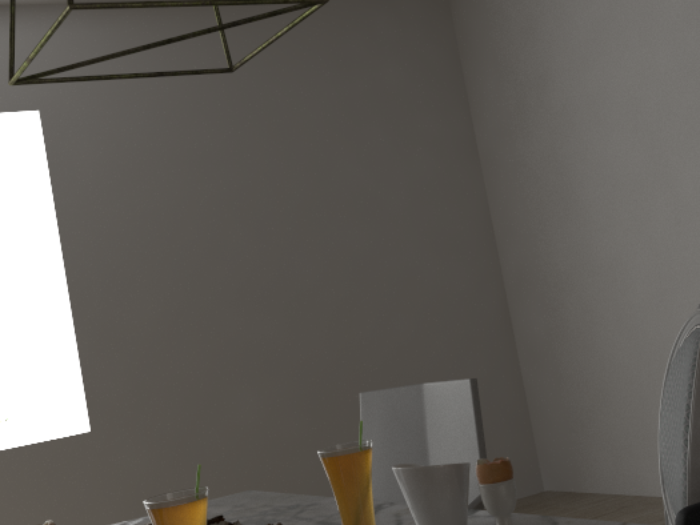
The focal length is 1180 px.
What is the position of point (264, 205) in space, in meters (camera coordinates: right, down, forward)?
(-0.36, -0.24, 5.00)

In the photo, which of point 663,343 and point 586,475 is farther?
point 586,475

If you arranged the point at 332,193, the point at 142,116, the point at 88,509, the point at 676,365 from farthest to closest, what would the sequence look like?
the point at 332,193, the point at 142,116, the point at 88,509, the point at 676,365

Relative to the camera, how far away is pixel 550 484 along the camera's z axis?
5.41 metres

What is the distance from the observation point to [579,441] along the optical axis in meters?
5.18

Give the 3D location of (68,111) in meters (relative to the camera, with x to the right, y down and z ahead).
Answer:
(-1.11, -0.60, 4.68)

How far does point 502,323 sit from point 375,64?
4.35 ft

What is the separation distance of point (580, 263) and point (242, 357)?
4.85 ft

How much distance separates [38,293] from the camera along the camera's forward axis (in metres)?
4.94

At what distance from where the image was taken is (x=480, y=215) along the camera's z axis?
5.50 metres

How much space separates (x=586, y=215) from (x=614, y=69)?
0.63 m

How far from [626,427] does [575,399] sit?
0.32 meters

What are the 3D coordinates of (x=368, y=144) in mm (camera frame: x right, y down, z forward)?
(84, -529, 5278)

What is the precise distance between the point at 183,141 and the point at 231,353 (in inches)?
35.1

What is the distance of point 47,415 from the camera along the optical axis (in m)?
4.89

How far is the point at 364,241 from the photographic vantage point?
5202mm

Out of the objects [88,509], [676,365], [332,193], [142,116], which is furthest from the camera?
[332,193]

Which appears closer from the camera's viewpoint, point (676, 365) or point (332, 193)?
point (676, 365)

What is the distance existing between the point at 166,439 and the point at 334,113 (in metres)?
1.59

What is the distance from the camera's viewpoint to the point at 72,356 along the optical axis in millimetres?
4644

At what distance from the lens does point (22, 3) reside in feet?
15.2

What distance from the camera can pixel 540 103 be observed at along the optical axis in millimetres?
5086
